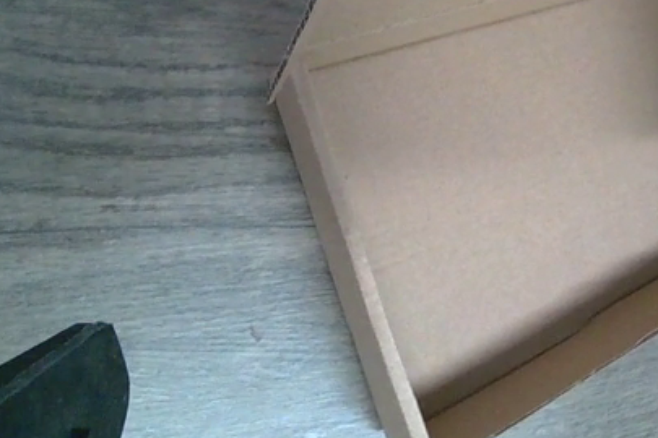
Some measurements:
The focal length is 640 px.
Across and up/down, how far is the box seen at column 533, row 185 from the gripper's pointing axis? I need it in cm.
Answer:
Right: 4.8 cm, down: 5.8 cm.
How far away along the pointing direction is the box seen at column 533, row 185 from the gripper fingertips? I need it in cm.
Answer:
15.1 cm.
